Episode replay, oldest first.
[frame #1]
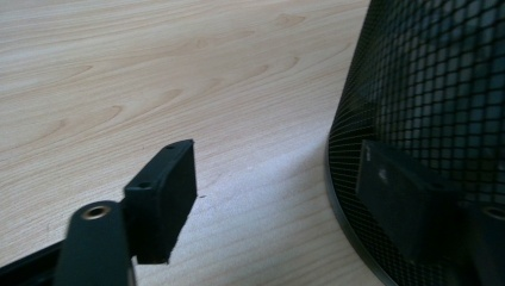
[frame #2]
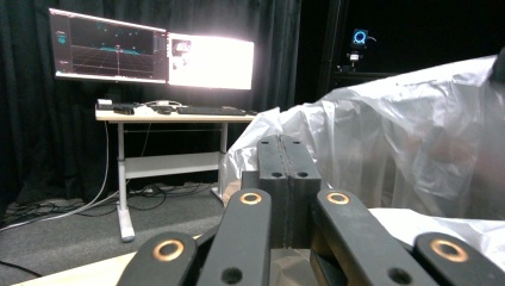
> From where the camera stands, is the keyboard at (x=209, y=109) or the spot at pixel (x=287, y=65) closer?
The keyboard at (x=209, y=109).
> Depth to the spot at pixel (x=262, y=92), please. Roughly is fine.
236 centimetres.
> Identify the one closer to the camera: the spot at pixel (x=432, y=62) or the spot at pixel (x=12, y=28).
The spot at pixel (x=432, y=62).
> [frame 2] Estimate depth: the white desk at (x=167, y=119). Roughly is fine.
141 centimetres.
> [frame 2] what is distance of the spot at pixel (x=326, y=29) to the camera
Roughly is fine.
145 centimetres.
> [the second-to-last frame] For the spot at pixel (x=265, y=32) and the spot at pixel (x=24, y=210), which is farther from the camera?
The spot at pixel (x=265, y=32).
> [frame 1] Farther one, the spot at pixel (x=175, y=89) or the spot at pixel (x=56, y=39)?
The spot at pixel (x=56, y=39).
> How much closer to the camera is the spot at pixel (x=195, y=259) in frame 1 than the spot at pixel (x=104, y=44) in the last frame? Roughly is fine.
135 centimetres.
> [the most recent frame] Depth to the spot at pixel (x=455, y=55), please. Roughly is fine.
103 centimetres.
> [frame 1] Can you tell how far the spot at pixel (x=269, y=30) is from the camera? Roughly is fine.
28 centimetres.
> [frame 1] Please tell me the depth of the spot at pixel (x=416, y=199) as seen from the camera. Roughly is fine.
7 centimetres.
